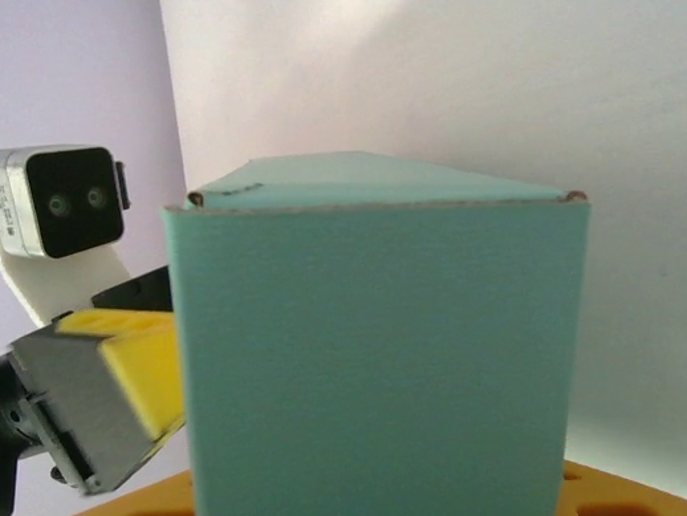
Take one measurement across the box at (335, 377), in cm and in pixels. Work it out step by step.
Real span ≈ 4.3 cm
Edge pixels: (183, 377), (570, 377)
Span in the image = 570 − 183 = 387 px
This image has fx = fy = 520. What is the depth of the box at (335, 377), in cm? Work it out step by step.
Distance from the camera = focal length × real span ÷ span in the image = 520 × 4.3 ÷ 387 = 5.8 cm
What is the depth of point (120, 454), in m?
0.142
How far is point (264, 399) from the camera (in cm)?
5.5
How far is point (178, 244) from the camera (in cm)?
5.1
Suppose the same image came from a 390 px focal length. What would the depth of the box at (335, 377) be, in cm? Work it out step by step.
Distance from the camera = focal length × real span ÷ span in the image = 390 × 4.3 ÷ 387 = 4.3 cm
